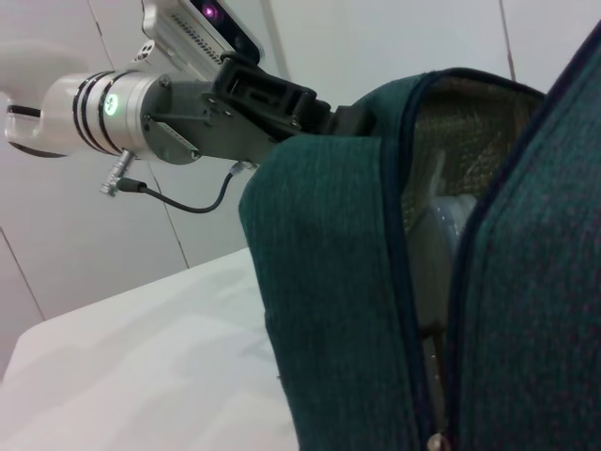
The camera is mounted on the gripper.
From this vantage point, how far off is pixel (170, 421) in feet?
Around 1.3 feet.

From this vantage point, how far off is pixel (95, 259) in feet?
Around 4.7 feet.

From this vantage point, how far off is pixel (91, 202) in feet?
Around 4.5 feet.

